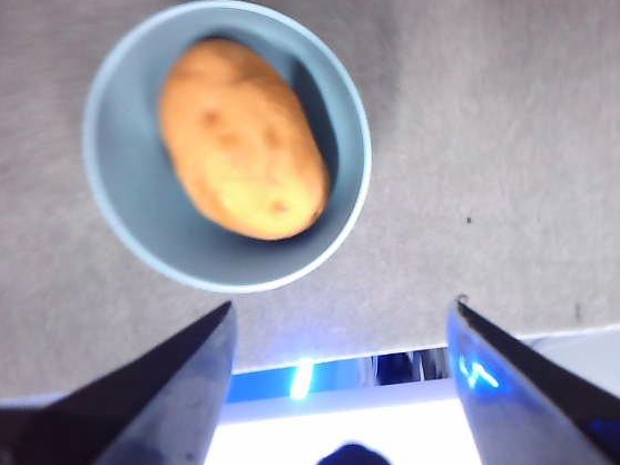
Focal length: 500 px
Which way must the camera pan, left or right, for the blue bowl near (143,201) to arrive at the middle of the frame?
left

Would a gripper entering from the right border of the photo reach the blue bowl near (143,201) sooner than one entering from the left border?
no

